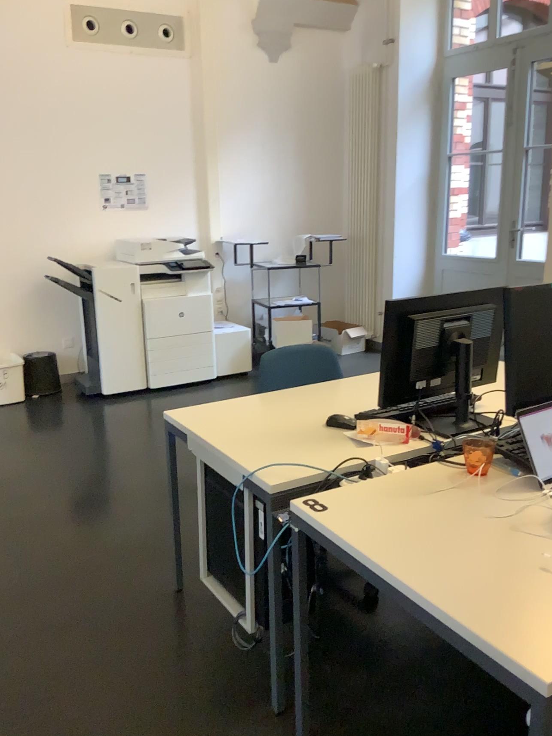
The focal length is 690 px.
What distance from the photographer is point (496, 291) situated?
6.73ft

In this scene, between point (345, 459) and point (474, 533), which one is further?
point (345, 459)

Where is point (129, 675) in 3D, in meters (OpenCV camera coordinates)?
(-0.47, 0.99, 2.22)

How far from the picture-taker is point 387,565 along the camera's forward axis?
1480mm

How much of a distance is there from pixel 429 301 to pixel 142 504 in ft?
6.28

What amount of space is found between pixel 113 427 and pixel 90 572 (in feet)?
6.23

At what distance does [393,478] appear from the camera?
1932 mm

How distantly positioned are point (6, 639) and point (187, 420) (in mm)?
990

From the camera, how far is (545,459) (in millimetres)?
1806

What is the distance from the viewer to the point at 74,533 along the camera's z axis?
3152mm

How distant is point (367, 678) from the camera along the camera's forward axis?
220cm

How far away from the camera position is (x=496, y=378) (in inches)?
84.2

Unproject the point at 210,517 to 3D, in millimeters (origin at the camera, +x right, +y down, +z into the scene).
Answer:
(-230, 519, 2391)

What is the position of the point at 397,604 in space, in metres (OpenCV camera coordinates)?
(0.43, 0.84, 2.47)

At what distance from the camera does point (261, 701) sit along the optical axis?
211 cm

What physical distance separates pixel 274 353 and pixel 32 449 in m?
2.00

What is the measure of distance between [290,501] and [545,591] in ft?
2.25

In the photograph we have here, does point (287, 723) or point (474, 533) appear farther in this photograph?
point (287, 723)

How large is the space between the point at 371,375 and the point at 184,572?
3.74 feet

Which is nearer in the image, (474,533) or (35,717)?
(474,533)

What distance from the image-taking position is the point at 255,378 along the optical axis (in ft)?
9.61
